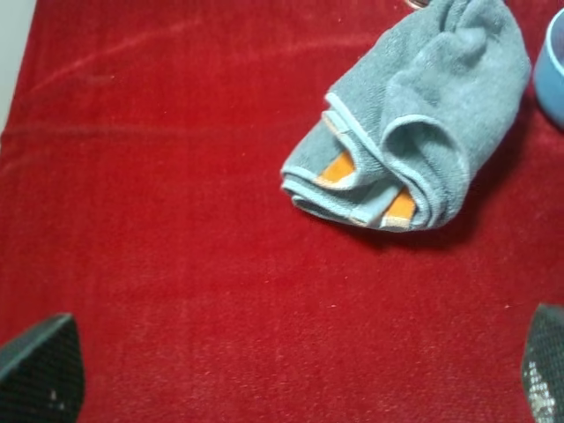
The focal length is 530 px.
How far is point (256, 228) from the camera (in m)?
0.401
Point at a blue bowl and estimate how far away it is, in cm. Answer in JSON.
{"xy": [549, 70], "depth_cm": 40.5}
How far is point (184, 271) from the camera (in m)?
0.387
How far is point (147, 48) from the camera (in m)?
0.493
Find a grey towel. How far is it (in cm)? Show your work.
Pixel: (426, 106)
Opposite edges: (348, 72), (488, 157)
Size in pixels = √((488 - 348)² + (157 - 72)²) = 164 px
Physical size ≈ 11.4 cm
Depth = focal length · physical size / size in pixels = 530 · 11.4 / 164 = 36.8 cm
